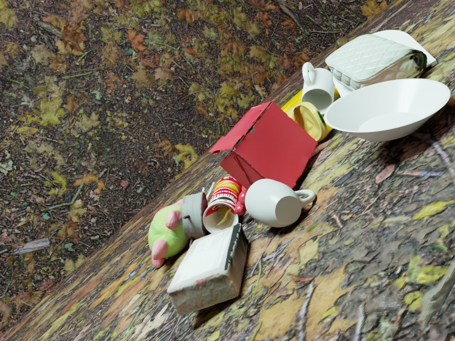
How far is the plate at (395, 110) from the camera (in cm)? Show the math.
Edges: (326, 123), (450, 92)
Physical size ~ 18.4 cm
Size in pixels = sqrt((450 - 326)**2 + (123 - 92)**2) = 128 px
Focal length ~ 460 px
Distance = focal length * physical size / size in pixels = 460 * 18.4 / 128 = 66.1 cm
